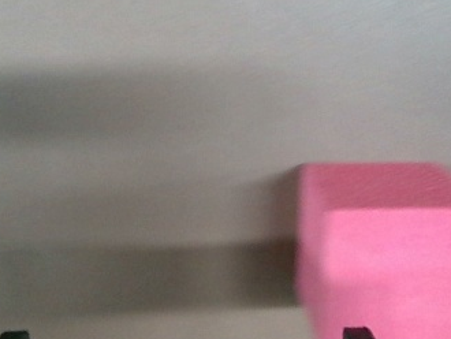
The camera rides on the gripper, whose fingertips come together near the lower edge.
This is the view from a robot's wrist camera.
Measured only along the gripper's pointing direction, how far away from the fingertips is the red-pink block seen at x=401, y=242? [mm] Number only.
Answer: 22
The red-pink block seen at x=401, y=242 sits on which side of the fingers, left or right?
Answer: right
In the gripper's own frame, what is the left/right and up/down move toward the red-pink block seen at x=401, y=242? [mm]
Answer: right by 73; up by 22
